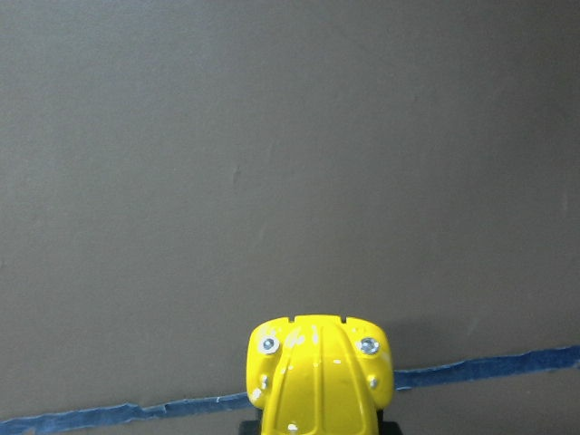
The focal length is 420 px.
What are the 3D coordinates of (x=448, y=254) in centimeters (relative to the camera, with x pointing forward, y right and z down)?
(19.7, 7.4, 1.6)

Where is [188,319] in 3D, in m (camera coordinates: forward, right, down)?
(0.203, -0.049, 0.048)

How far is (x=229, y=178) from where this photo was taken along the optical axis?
7.99 inches

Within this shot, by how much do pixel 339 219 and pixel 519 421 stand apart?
4.95 inches

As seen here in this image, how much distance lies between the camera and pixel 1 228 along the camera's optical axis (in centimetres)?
20.9

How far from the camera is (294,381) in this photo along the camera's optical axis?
0.129m

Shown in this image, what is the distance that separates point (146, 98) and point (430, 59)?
0.137 m

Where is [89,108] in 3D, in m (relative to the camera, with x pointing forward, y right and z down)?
(0.207, -0.099, -0.055)

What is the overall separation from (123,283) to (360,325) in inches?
4.86

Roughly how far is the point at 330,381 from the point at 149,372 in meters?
0.112

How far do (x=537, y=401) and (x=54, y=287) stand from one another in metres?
0.236

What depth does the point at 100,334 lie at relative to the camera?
20.5 cm

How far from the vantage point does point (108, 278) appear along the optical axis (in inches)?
8.09

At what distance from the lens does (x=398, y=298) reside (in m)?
0.198

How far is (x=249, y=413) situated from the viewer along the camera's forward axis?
201mm

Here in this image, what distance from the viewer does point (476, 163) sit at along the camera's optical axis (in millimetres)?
197

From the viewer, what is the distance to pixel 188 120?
8.05 inches

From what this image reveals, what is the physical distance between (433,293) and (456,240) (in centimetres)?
2.7
